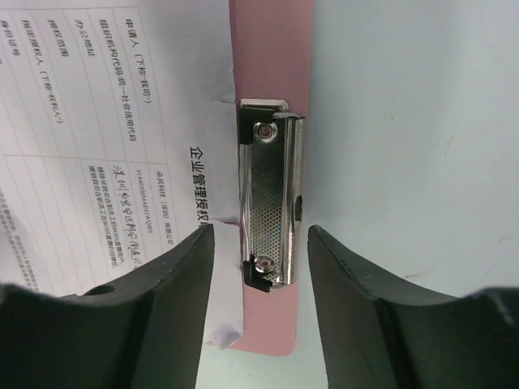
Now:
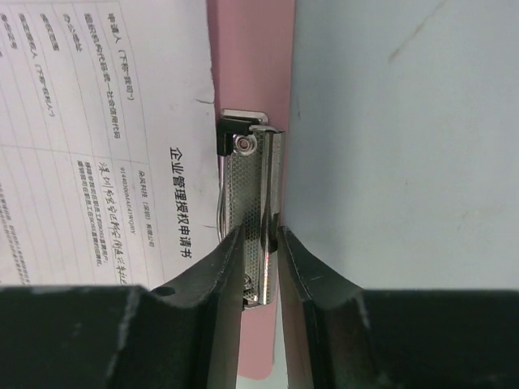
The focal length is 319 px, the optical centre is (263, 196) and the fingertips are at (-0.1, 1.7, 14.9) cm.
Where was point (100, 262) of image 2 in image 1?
[116, 264]
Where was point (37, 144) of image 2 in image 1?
[44, 152]
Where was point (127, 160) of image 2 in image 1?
[144, 162]
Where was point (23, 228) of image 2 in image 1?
[30, 237]
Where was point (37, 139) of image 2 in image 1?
[44, 147]
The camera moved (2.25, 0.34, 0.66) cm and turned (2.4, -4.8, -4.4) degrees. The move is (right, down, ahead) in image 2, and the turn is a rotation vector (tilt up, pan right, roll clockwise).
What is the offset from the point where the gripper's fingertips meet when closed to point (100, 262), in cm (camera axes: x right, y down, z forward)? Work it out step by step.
In image 1: (116, 264)
Lens distortion: small
Without the rotation = (116, 264) rotated by (-2.4, 4.8, 4.4) degrees = (141, 265)
Shift in x = 141 - 100 = 41 px
Pixels from centre = 141 - 263 = -122 px
Depth = (focal length · move right - pixels from centre · move ahead) / shift = (319 · 2.25 - (-122) · 0.66) / 41 = (717.75 - (-80.52)) / 41 = 798.27 / 41 = 19.5 cm
Right of the camera = (x - centre x) · depth / focal length = (100 - 263) · 19.5 / 319 = -10.0 cm
Down from the camera = (y - centre y) · depth / focal length = (262 - 196) · 19.5 / 319 = 4.0 cm
From the fingertips = (right, down, depth) - fingertips = (-10.0, 4.0, 19.5) - (-0.1, 1.7, 14.9) = (-9.9, 2.3, 4.6) cm
Would closing now pinch that exact spot? no
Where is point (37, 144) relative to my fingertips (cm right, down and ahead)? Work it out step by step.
In image 1: (44, 152)
Lens distortion: small
Without the rotation = (44, 152) rotated by (-2.4, 4.8, 4.4) degrees = (86, 153)
Shift in x = 86 - 37 = 49 px
Pixels from centre = 86 - 263 = -177 px
Depth = (focal length · move right - pixels from centre · move ahead) / shift = (319 · 2.25 - (-177) · 0.66) / 49 = (717.75 - (-116.82)) / 49 = 834.57 / 49 = 17.0 cm
Right of the camera ≈ -12.2 cm
Down from the camera ≈ -2.8 cm
From the fingertips = (right, down, depth) - fingertips = (-12.2, -2.8, 17.0) - (-0.1, 1.7, 14.9) = (-12.1, -4.5, 2.1) cm
Would closing now pinch that exact spot? no
